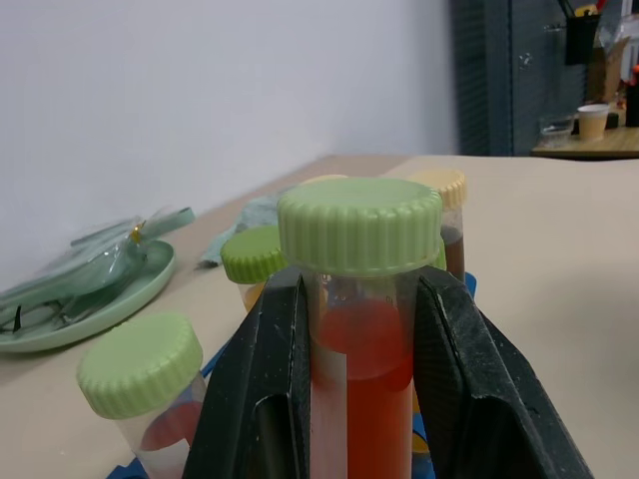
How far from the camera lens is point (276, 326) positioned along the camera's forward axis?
7.0 centimetres

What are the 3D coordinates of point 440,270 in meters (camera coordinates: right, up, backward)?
(0.025, -0.006, -0.082)

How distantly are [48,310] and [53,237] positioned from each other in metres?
0.154

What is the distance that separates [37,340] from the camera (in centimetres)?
33.9

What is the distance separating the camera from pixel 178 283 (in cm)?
42.0

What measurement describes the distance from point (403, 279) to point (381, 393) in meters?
0.026

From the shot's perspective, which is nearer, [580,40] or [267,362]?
[267,362]

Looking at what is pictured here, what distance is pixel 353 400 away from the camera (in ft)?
0.272

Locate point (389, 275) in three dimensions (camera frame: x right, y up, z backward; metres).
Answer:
(0.013, -0.006, -0.073)

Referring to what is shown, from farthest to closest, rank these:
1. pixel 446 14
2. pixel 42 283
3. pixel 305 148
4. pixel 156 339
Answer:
1. pixel 446 14
2. pixel 305 148
3. pixel 42 283
4. pixel 156 339

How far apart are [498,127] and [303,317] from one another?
1.113m

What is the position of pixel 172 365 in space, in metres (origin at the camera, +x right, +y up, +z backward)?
(-0.043, -0.037, -0.117)

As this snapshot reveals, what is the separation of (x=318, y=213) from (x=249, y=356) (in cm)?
2.6

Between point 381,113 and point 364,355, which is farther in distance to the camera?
point 381,113

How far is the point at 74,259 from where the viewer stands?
392 mm

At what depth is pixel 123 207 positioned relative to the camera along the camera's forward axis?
21.38 inches

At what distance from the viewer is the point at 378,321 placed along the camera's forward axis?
7.6cm

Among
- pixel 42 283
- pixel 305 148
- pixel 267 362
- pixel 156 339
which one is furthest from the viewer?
pixel 305 148

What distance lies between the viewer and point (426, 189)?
0.078 m

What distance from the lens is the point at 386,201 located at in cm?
7.0

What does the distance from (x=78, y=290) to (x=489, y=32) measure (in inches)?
41.10

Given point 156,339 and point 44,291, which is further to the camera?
point 44,291
